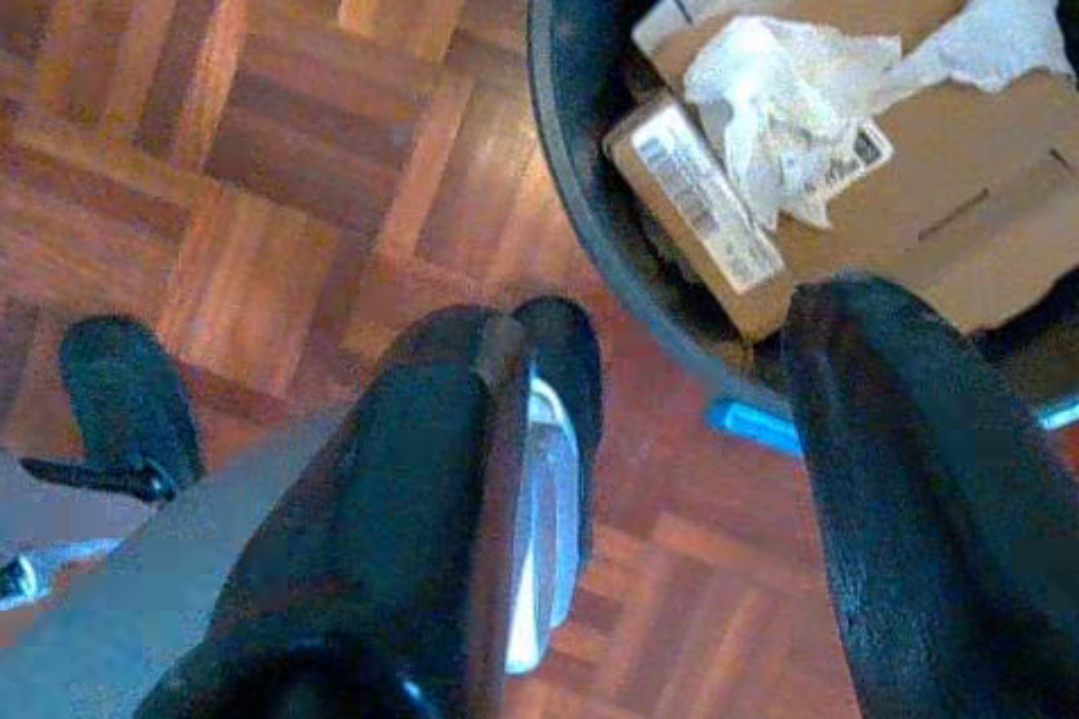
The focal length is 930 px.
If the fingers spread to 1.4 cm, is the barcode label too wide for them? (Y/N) Y
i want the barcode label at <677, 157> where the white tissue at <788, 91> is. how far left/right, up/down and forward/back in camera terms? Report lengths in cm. right by 5.8 cm, then up by 3.7 cm, then forward by 1.0 cm
